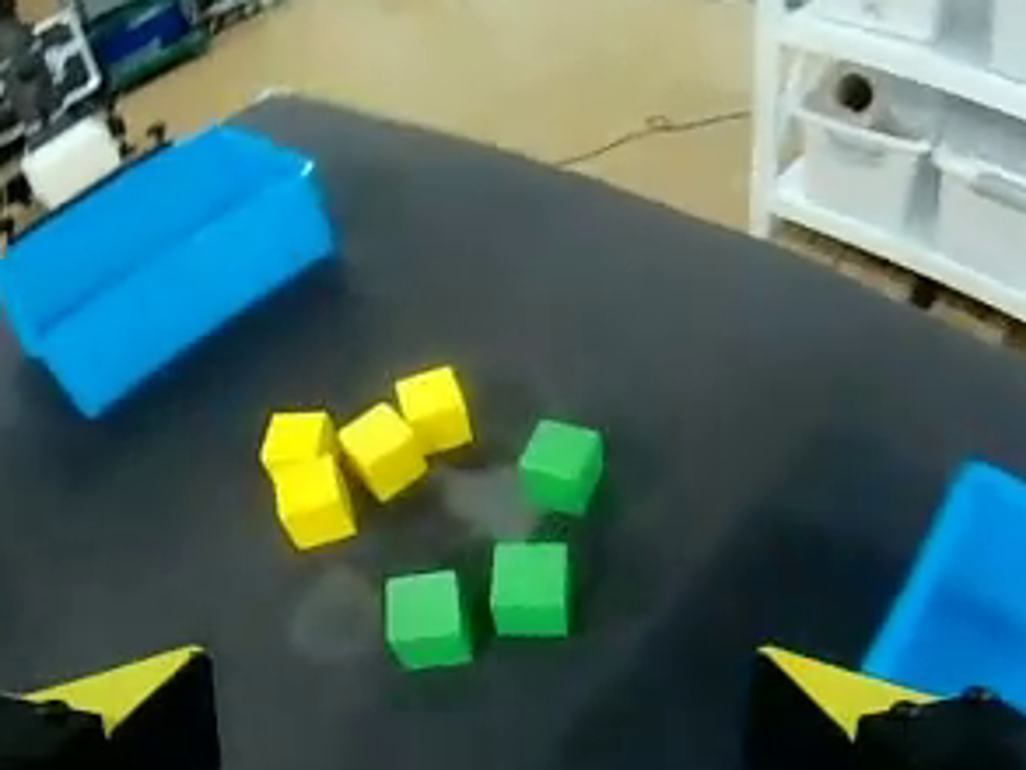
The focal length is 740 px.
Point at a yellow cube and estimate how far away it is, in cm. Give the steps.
Position in the image: (386, 453)
Edges: (360, 415), (407, 485)
Span in pixels = sqrt((407 - 360)**2 + (485 - 415)**2) = 84 px
True span ~ 4.1 cm
Depth = focal length * true span / span in pixels = 740 * 4.1 / 84 = 36.1 cm
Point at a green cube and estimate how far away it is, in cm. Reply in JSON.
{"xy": [425, 617], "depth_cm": 28.6}
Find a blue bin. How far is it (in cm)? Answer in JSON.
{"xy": [229, 215], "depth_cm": 44.2}
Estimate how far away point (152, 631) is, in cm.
32.5
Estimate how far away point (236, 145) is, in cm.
54.4
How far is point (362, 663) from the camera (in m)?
0.306
